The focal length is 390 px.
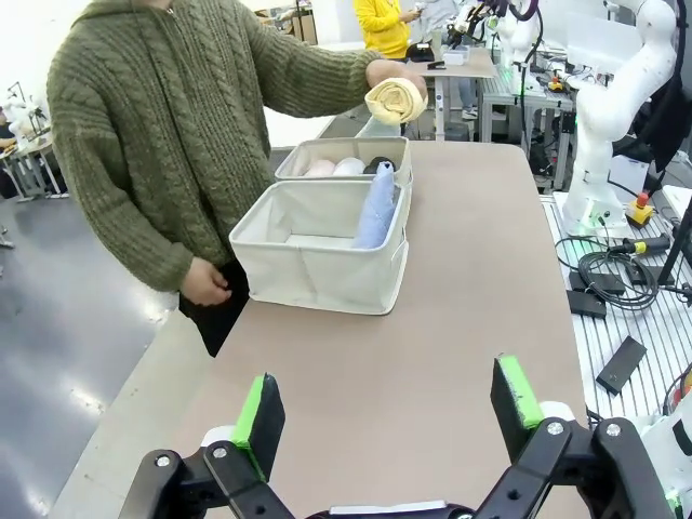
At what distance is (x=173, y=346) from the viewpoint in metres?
1.875

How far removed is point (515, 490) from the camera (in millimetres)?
71

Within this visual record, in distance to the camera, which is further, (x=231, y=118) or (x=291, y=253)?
(x=231, y=118)

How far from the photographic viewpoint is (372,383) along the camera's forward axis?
56.6cm

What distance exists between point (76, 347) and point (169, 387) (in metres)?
0.826

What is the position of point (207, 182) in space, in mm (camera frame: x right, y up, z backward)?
(-252, 151, -685)

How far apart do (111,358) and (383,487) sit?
6.355 feet

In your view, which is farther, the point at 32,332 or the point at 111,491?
the point at 32,332

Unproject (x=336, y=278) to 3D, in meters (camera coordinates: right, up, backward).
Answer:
(-0.011, -0.024, -0.643)

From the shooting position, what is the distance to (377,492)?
0.435 meters

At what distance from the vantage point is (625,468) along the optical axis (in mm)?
66

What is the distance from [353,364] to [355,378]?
27 millimetres

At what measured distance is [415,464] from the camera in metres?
0.458

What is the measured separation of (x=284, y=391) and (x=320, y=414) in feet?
0.231

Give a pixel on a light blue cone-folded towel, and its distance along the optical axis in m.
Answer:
(377, 207), 0.673 m

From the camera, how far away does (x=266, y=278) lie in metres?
0.686

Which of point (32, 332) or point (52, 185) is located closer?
point (32, 332)

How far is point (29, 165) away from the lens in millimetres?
3684
